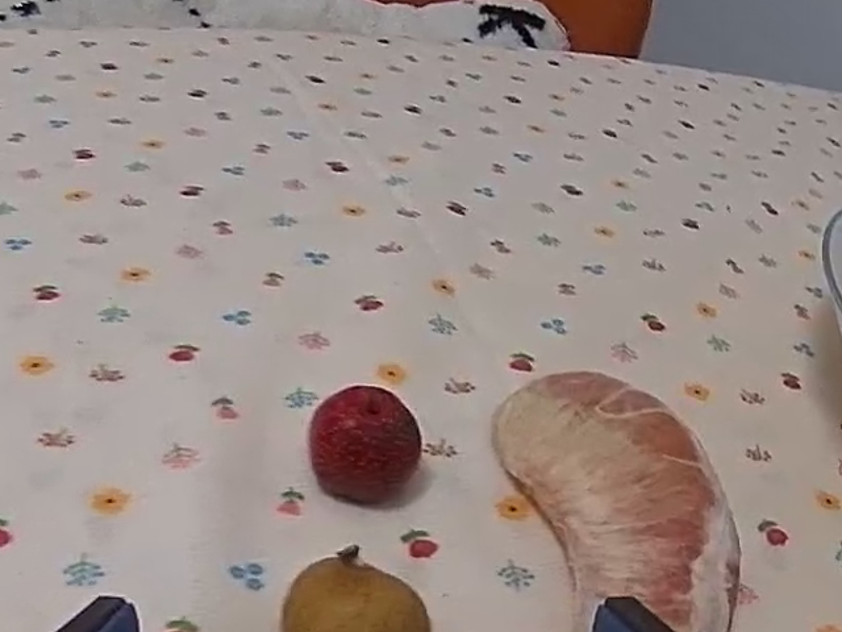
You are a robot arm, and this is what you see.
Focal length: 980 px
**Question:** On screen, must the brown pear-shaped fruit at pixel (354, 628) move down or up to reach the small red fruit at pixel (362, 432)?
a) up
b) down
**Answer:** a

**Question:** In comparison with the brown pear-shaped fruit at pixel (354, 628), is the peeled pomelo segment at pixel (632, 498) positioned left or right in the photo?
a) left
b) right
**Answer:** b

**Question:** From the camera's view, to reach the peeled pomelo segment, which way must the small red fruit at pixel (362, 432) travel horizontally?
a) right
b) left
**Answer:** a

